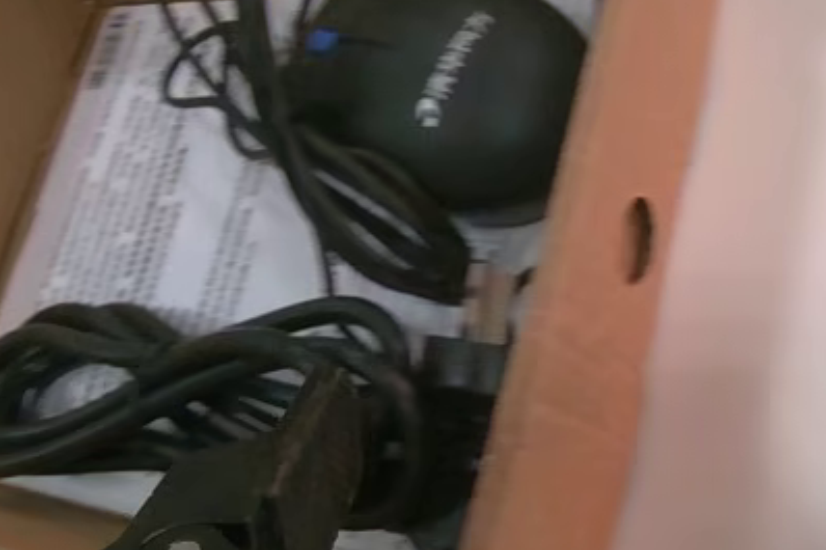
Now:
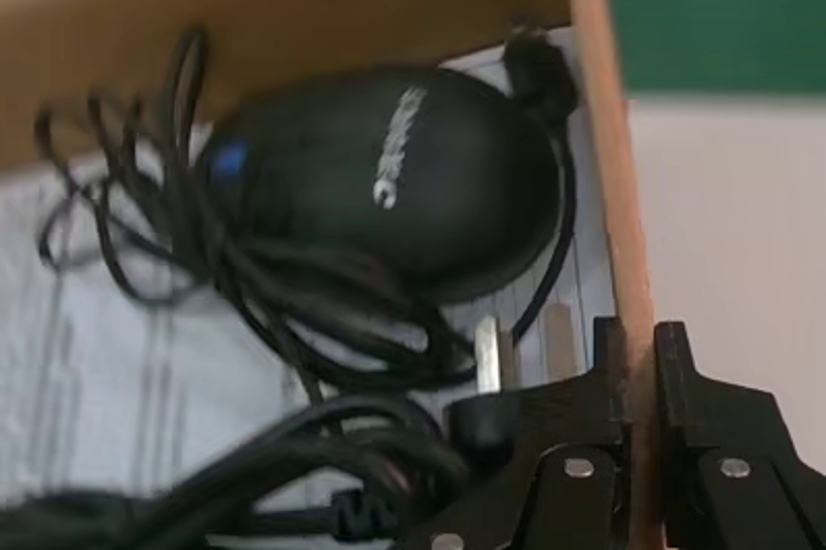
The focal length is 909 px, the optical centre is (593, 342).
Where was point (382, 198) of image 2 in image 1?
moved
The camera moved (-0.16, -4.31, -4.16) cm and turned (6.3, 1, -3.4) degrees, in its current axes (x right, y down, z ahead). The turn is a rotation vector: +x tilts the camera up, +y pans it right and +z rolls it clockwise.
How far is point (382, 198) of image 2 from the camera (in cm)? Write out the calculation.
Same point in image 1: it moved, so can't triangulate
Estimated depth ≈ 20.5 cm
